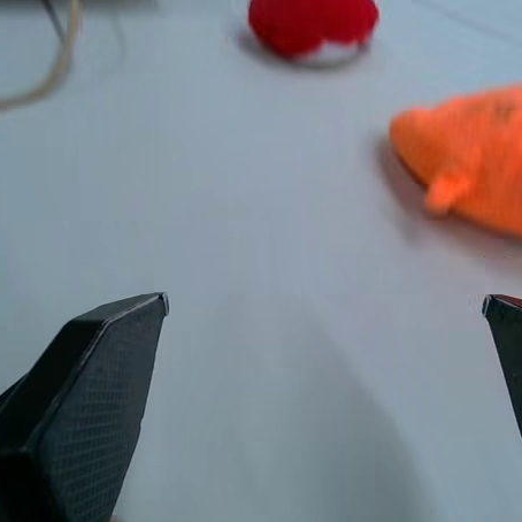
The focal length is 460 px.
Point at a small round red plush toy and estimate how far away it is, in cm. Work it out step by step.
Location: (315, 31)
Opposite edges: (254, 32), (371, 32)
Apparent span = 371 − 254 = 117 px
Physical span ≈ 6.7 cm
Distance = focal length × physical span ÷ apparent span = 460 × 6.7 ÷ 117 = 26.3 cm
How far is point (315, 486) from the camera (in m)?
0.123
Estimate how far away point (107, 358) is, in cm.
7.2
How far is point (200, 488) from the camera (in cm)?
11.9
